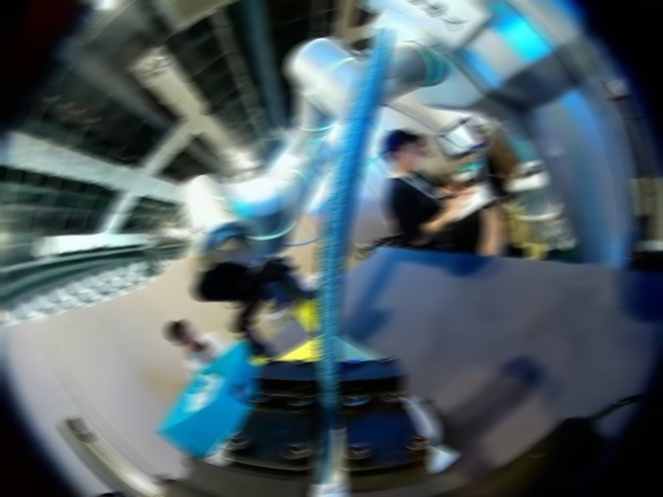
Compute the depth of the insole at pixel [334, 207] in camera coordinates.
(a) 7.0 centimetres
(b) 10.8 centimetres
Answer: a
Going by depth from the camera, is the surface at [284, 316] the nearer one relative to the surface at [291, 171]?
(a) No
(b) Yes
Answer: a
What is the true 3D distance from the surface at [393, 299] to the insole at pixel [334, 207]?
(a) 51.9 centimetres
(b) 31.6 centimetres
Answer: a
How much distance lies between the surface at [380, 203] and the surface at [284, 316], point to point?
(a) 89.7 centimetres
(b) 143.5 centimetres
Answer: b
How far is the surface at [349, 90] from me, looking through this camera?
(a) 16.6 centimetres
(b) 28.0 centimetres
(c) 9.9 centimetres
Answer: b
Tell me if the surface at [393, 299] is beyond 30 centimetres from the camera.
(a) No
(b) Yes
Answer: b
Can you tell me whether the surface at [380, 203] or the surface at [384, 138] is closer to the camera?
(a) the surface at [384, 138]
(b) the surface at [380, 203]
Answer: a
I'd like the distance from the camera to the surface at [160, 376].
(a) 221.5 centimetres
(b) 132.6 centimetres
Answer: b
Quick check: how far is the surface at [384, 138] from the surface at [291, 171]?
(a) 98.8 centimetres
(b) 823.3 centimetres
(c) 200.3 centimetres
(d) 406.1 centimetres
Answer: a
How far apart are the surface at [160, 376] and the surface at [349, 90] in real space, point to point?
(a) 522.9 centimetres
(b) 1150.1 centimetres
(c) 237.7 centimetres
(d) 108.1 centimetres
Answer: c
